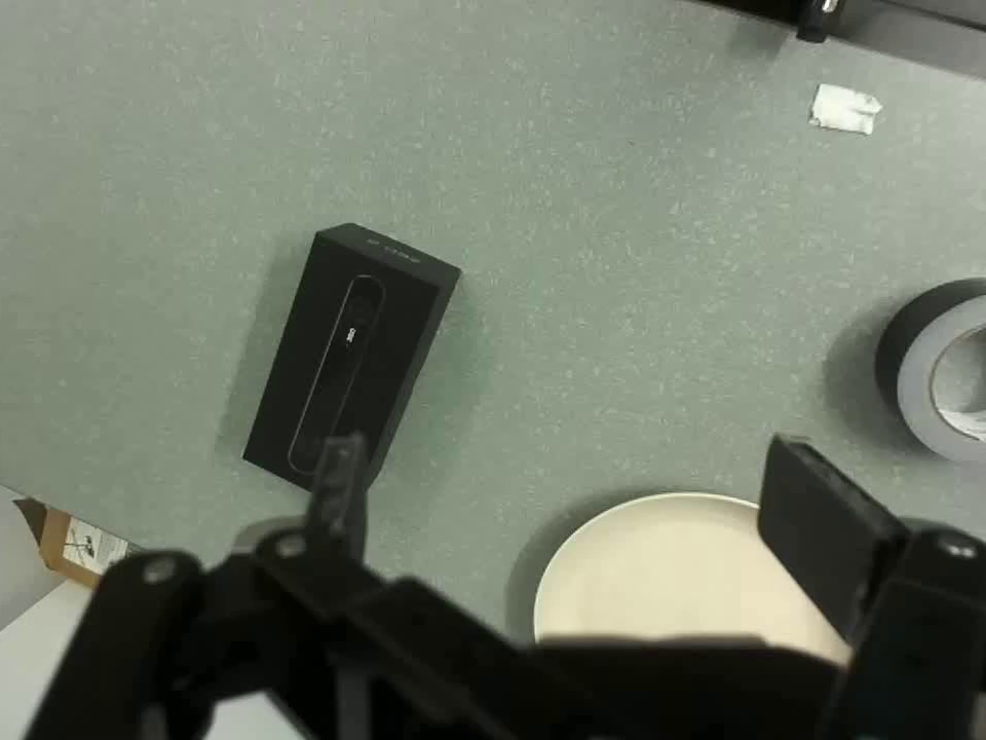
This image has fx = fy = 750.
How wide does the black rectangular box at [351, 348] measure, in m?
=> 0.110 m wide.
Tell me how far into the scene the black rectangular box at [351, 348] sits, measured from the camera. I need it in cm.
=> Approximately 57.4 cm.
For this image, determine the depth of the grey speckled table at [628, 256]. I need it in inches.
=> Maybe 22.5 in.
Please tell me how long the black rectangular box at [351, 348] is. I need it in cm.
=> 21.4 cm, roughly.
